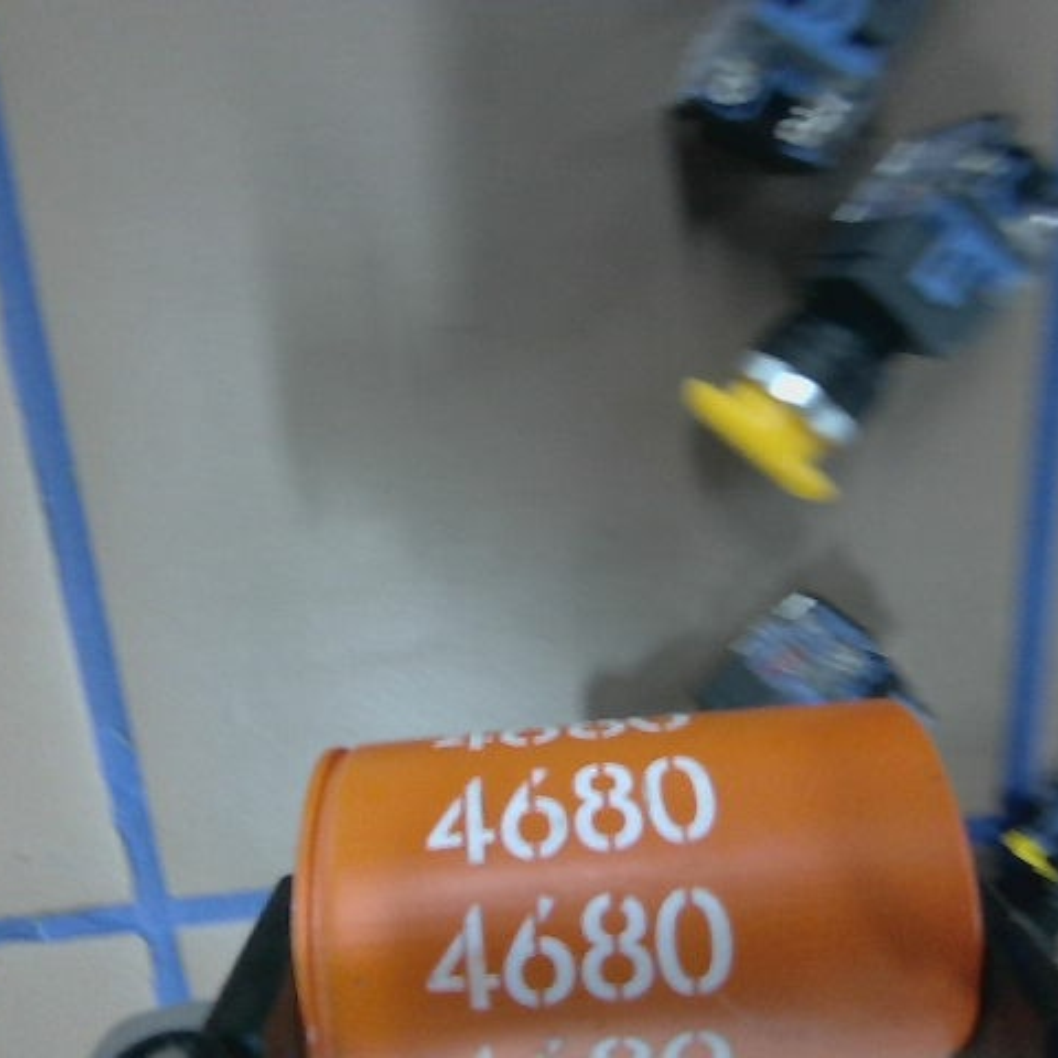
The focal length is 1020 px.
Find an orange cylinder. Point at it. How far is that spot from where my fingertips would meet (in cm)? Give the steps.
Where the fingertips would meet: at (620, 899), depth ≈ 16.0 cm
Orange cylinder: at (704, 882), depth ≈ 11.3 cm
Forward = object depth - fingertip depth = 11.3 - 16.0 = -4.7 cm
Right of the fingertips ≈ 0.5 cm
Down from the fingertips ≈ -1.9 cm
Distance = sqrt(forward^2 + right^2 + down^2) = sqrt((-4.7)^2 + 0.5^2 + (-1.9)^2) = 5.1 cm
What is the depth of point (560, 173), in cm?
23.0
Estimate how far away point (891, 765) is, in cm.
12.3
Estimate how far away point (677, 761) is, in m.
0.123
